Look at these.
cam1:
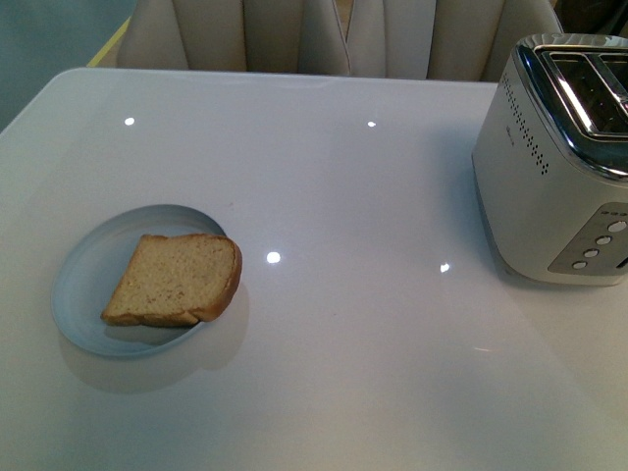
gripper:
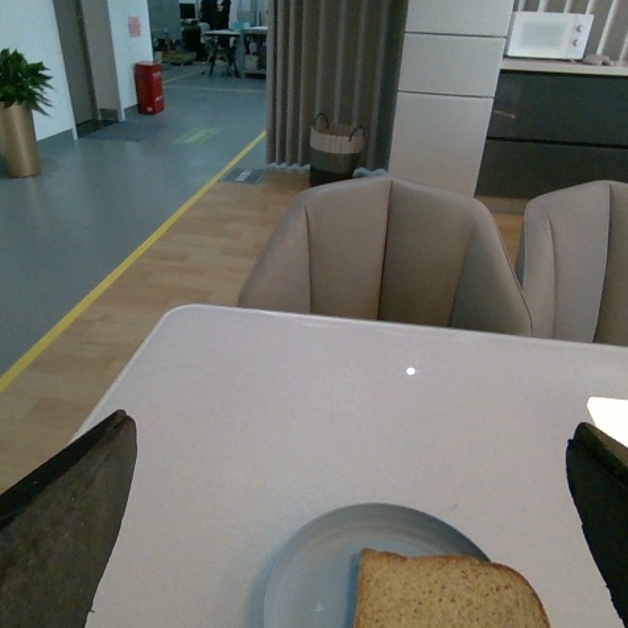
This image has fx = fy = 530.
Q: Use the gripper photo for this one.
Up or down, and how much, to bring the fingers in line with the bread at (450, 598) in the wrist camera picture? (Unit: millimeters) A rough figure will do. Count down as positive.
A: +310
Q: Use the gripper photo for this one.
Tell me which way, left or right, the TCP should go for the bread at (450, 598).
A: right
